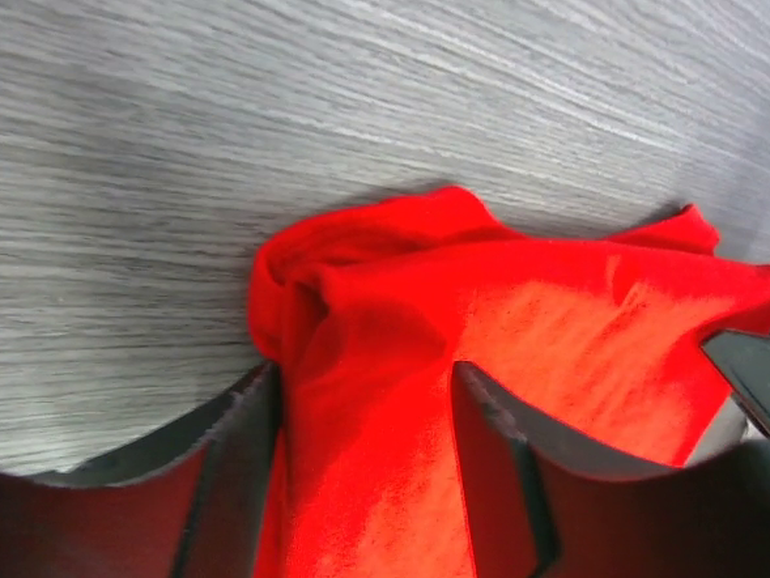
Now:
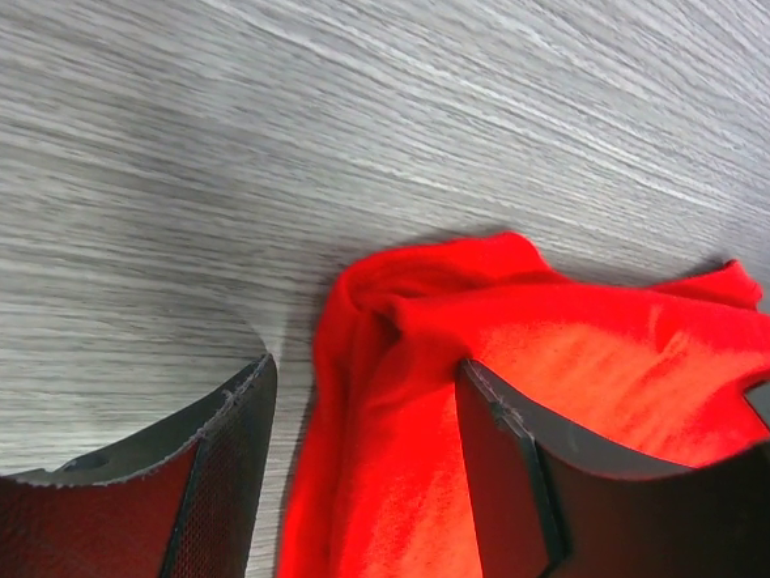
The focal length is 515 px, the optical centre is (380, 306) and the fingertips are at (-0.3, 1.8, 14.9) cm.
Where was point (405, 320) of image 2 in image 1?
[336, 291]
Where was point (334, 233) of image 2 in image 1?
[249, 198]
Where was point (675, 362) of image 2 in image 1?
[634, 315]
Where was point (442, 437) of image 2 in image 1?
[393, 415]
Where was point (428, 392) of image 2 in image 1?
[375, 368]
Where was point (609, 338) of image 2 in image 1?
[566, 294]
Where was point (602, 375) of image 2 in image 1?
[559, 334]
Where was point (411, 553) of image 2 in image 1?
[367, 539]
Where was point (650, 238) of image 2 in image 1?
[604, 184]
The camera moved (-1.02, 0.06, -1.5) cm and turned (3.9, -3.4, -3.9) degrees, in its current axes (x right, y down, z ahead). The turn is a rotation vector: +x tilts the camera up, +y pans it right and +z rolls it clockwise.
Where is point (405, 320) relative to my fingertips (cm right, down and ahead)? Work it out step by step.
Same point in image 1: (336, 291)
Lens distortion: small
Without the rotation = (336, 291) rotated by (-3.9, 3.4, 3.9) degrees = (367, 324)
Parallax in x = 367 - 405 = -38 px
Pixels from centre = 367 - 380 = -13 px
Depth = (focal length · move right - pixels from centre · move ahead) / parallax = (515 · (-1.02) - (-13) · (-1.5)) / (-38) = (-525.3 - 19.5) / (-38) = -544.8 / (-38) = 14.3 cm
Right of the camera = (x - centre x) · depth / focal length = (405 - 380) · 14.3 / 515 = 0.7 cm
Down from the camera = (y - centre y) · depth / focal length = (320 - 306) · 14.3 / 515 = 0.4 cm
From the fingertips = (right, down, depth) - fingertips = (0.7, 0.4, 14.3) - (-0.3, 1.8, 14.9) = (1.0, -1.4, -0.6) cm
Between the fingers? maybe
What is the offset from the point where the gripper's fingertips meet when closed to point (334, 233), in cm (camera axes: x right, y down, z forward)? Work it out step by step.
Same point in image 1: (249, 198)
Lens distortion: small
Without the rotation = (249, 198) rotated by (-3.9, 3.4, 3.9) degrees = (289, 228)
Parallax in x = 289 - 334 = -45 px
Pixels from centre = 289 - 380 = -91 px
Depth = (focal length · move right - pixels from centre · move ahead) / parallax = (515 · (-1.02) - (-91) · (-1.5)) / (-45) = (-525.3 - 136.5) / (-45) = -661.8 / (-45) = 14.7 cm
Right of the camera = (x - centre x) · depth / focal length = (334 - 380) · 14.7 / 515 = -1.3 cm
Down from the camera = (y - centre y) · depth / focal length = (233 - 306) · 14.7 / 515 = -2.1 cm
From the fingertips = (right, down, depth) - fingertips = (-1.3, -2.1, 14.7) - (-0.3, 1.8, 14.9) = (-1.0, -3.9, -0.2) cm
Between the fingers? no
